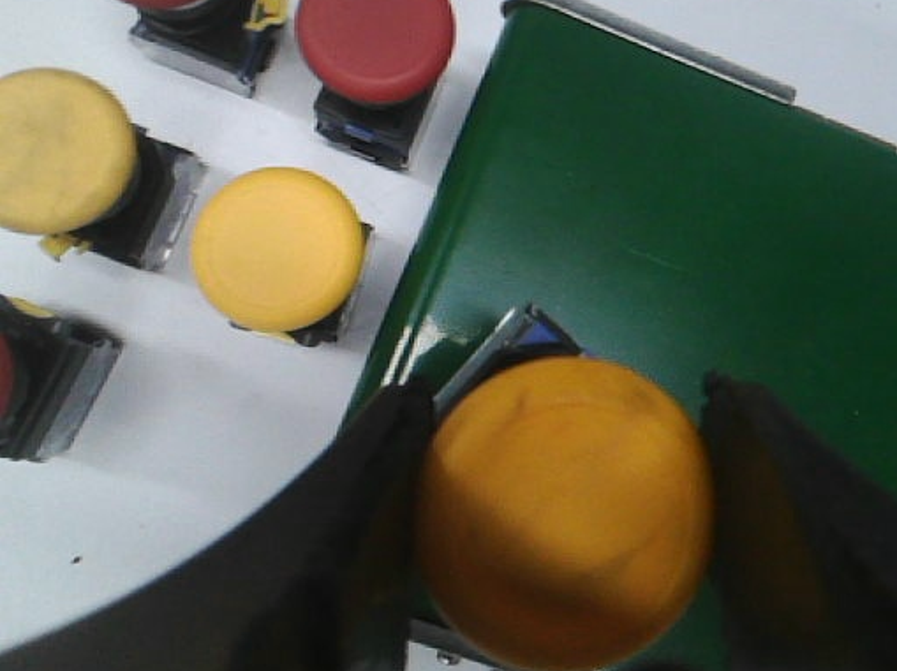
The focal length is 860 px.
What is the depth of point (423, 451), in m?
0.12
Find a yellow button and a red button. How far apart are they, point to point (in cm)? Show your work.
Yellow button: pixel (66, 138), depth ≈ 19.6 cm
Red button: pixel (376, 29), depth ≈ 21.1 cm
Offset across the image ≈ 7.2 cm
Depth offset = 21.1 - 19.6 = 1.5 cm
Total distance = sqrt(offset across the image^2 + depth offset^2) = sqrt(7.2^2 + 1.5^2) = 7.4 cm
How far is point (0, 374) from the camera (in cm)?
18.8
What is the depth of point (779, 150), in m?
0.23
